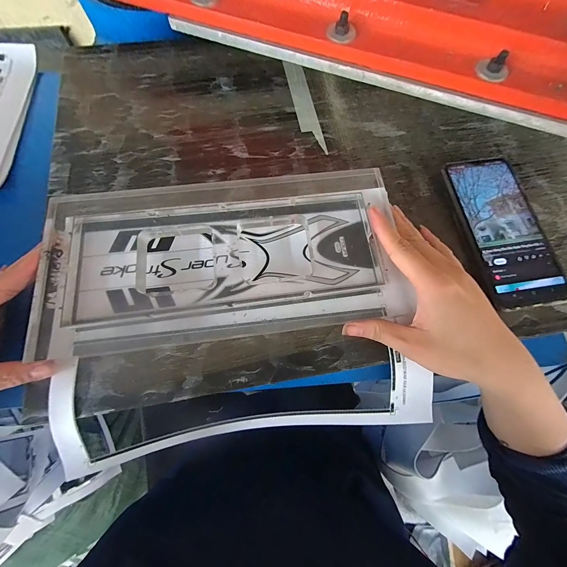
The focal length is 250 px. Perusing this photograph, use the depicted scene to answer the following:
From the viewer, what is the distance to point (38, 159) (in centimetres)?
31.9

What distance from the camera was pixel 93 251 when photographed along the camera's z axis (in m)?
0.23

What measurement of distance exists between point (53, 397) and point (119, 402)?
5.1 cm

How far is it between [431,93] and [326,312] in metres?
0.25

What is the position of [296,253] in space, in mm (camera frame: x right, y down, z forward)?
(13, -29, 250)

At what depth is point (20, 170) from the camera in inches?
11.96

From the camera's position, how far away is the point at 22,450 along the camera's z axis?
51.1 cm

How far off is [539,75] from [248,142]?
289 mm

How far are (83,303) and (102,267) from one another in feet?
0.12

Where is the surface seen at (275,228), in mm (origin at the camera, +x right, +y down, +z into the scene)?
(-8, -56, 259)

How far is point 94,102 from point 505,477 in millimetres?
575

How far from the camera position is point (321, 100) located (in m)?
0.31

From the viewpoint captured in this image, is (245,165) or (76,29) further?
(76,29)

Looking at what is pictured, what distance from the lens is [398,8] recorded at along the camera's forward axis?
24.3 cm

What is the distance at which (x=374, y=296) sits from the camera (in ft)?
0.76

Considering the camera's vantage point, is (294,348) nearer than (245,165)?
Yes

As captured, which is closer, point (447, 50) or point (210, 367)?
point (210, 367)

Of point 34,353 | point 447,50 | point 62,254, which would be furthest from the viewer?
point 447,50

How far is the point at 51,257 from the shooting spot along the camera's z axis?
0.22 m

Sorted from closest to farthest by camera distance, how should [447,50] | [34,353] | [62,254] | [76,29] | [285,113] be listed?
1. [34,353]
2. [62,254]
3. [447,50]
4. [285,113]
5. [76,29]

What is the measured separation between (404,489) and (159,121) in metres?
0.65

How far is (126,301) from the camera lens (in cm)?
22.2

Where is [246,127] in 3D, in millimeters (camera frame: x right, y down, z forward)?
(-44, -187, 301)
